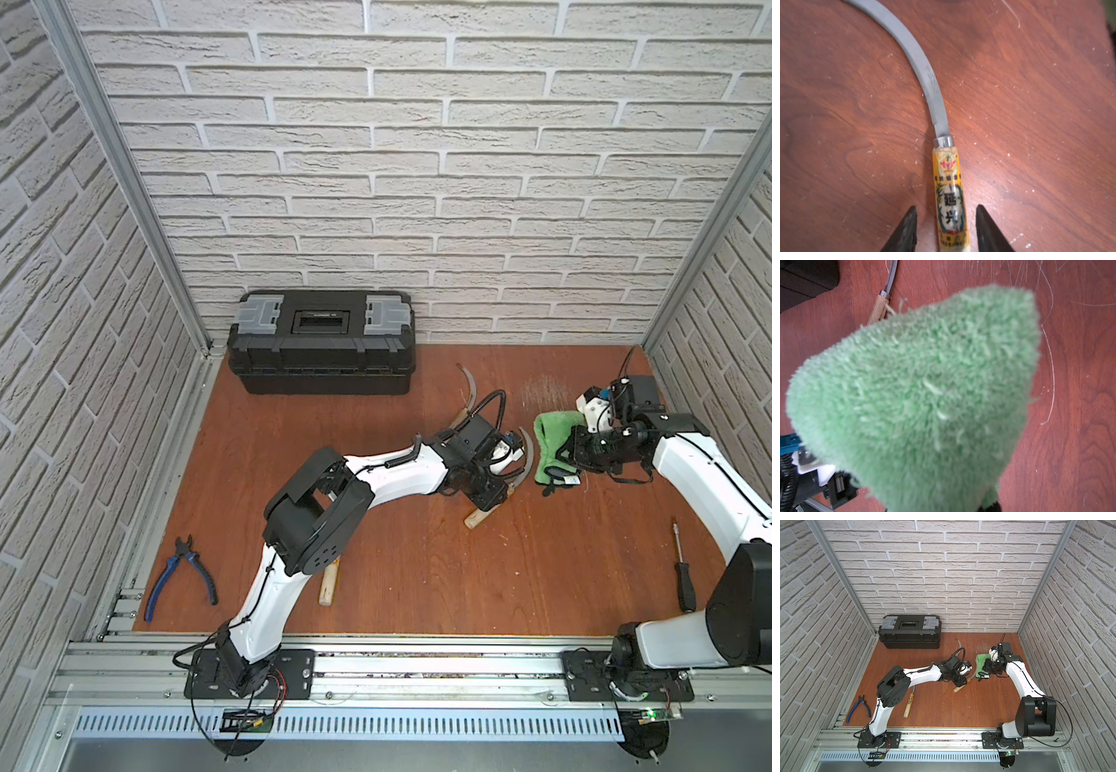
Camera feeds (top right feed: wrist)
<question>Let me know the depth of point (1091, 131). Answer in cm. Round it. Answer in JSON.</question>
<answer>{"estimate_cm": 17}</answer>
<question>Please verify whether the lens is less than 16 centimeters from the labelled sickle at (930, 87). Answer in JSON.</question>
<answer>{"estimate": true}</answer>
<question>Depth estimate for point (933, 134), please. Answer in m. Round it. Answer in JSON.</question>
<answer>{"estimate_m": 0.13}</answer>
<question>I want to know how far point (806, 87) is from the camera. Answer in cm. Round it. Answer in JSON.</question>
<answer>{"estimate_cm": 11}</answer>
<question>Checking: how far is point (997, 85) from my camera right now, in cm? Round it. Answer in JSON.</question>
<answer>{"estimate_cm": 15}</answer>
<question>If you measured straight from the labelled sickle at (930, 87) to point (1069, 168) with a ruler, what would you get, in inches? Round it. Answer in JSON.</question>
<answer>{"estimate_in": 7}</answer>
